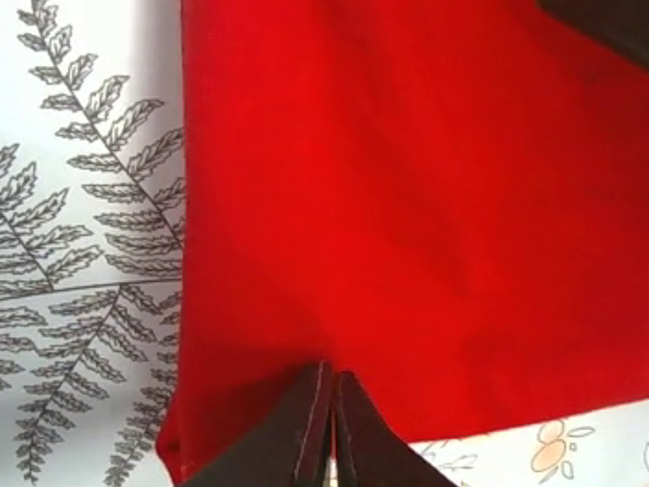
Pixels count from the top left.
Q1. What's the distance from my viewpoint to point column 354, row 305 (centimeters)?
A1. 15 centimetres.

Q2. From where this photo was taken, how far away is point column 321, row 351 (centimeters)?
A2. 15 centimetres.

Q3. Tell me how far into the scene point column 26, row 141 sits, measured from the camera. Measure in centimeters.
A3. 12 centimetres.

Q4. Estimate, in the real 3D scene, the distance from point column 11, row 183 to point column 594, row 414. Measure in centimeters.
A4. 17 centimetres.

